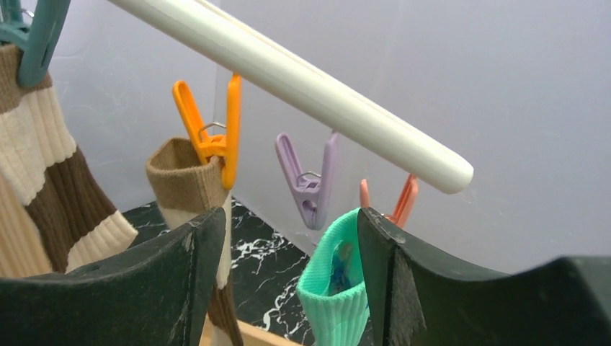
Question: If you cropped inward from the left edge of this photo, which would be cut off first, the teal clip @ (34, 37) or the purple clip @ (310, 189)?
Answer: the teal clip

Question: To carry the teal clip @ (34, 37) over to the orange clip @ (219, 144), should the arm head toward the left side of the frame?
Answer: no

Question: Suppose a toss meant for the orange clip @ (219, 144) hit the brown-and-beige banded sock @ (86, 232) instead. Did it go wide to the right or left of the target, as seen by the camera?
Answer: left

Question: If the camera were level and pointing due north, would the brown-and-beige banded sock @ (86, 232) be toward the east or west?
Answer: west

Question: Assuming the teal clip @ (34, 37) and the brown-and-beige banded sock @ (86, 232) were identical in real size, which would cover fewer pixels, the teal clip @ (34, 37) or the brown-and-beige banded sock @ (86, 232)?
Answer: the brown-and-beige banded sock

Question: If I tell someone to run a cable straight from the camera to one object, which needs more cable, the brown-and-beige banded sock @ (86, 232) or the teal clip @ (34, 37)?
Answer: the brown-and-beige banded sock

